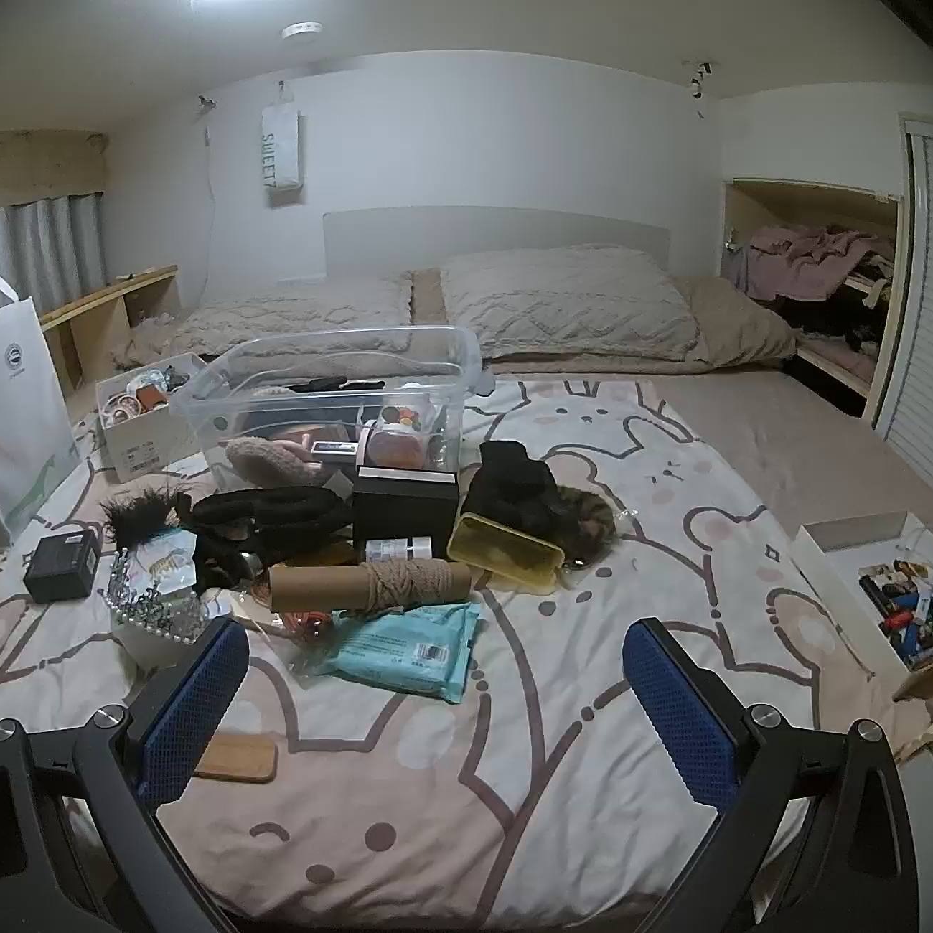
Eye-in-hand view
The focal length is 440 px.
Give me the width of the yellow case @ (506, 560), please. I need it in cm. 5.5 cm
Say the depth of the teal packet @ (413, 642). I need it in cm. 38.3 cm
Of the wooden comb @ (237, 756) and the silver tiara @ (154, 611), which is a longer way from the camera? the silver tiara
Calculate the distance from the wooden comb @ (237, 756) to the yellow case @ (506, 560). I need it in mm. 327 mm
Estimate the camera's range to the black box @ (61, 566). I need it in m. 0.420 m
